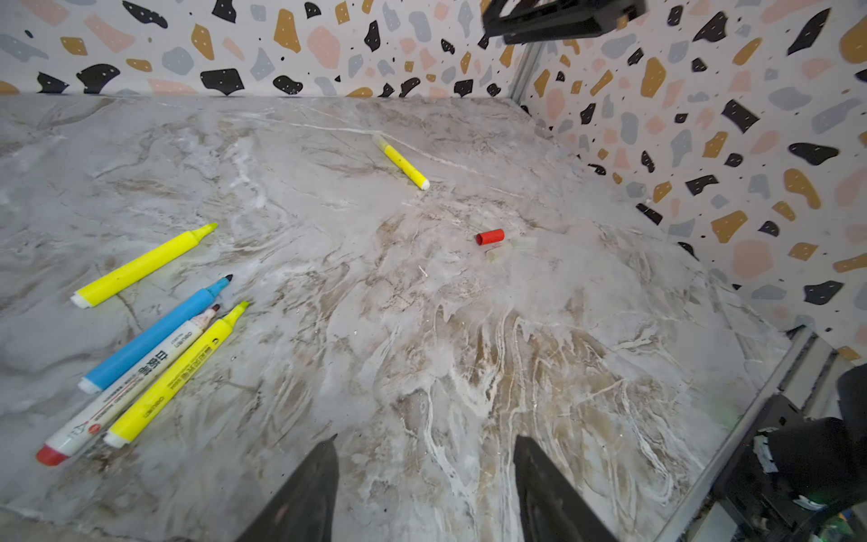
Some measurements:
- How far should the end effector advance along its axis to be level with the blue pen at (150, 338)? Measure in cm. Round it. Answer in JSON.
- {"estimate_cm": 14}
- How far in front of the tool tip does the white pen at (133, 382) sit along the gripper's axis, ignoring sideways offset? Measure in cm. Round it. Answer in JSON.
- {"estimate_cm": 11}
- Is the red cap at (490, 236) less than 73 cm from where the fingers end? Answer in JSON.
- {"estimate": true}
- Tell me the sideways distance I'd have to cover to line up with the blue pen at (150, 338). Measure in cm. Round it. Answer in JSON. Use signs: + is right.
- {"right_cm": -22}
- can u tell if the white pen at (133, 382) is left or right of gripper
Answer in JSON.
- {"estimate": "left"}
